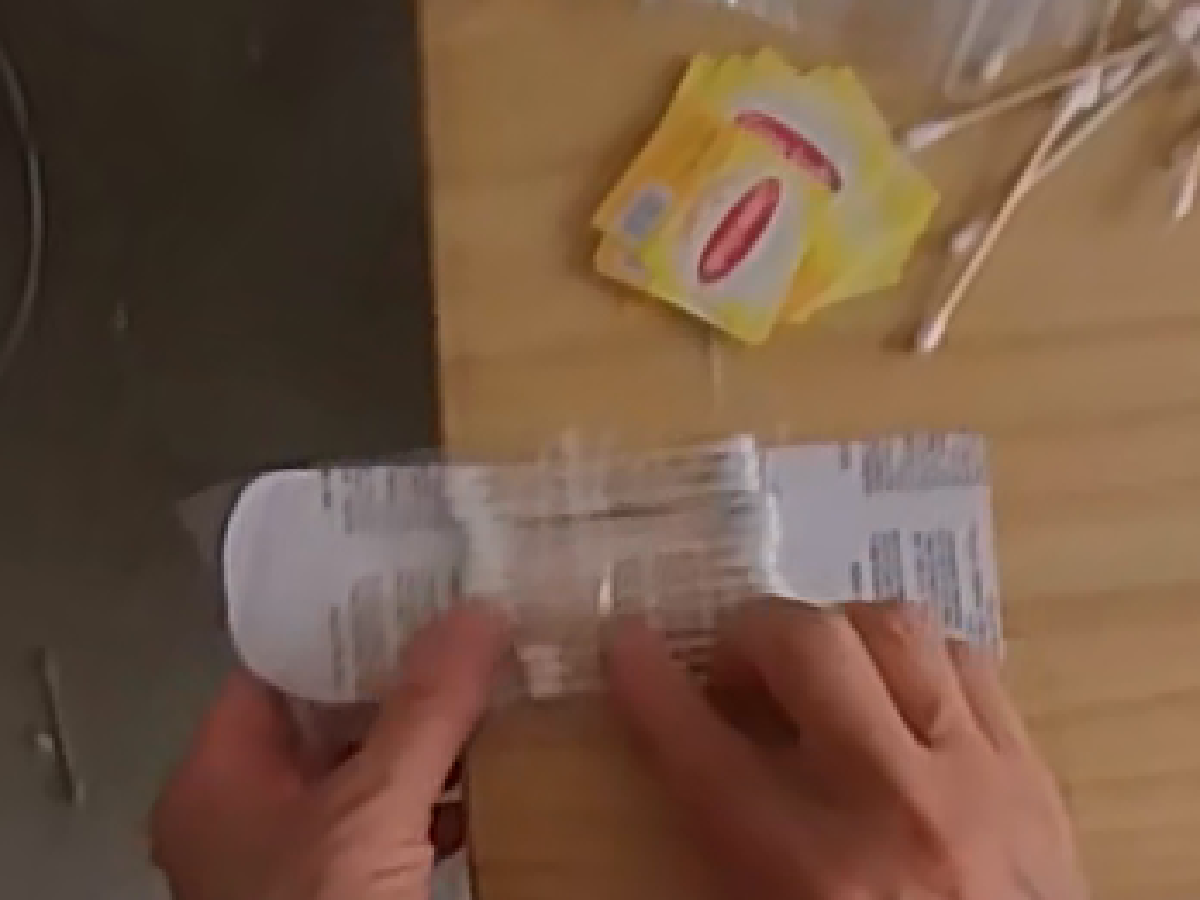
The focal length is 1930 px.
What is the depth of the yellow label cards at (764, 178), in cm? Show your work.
Opposite edges: (641, 142), (900, 280)
Physical size: about 6.8 cm
Apparent size = sqrt((900 - 641)^2 + (280 - 142)^2) = 293 px
Depth = focal length * physical size / apparent size = 1930 * 6.8 / 293 = 44.8 cm
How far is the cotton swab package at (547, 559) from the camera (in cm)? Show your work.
Opposite edges: (221, 600), (992, 533)
Physical size: about 17.7 cm
Apparent size = sqrt((992 - 221)^2 + (600 - 533)^2) = 774 px
Depth = focal length * physical size / apparent size = 1930 * 17.7 / 774 = 44.1 cm
